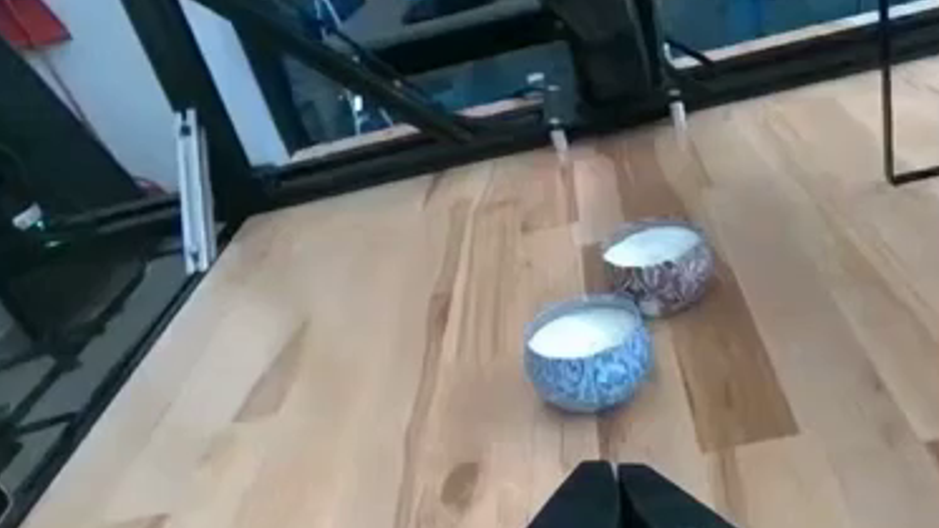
Operator: I need the width of the tins seen at (597, 353). No need to be exact.
Robot: 6 cm.
Operator: If I'm looking through this camera, how far away is the tins seen at (597, 353)? No need to be exact.
Robot: 38 cm.
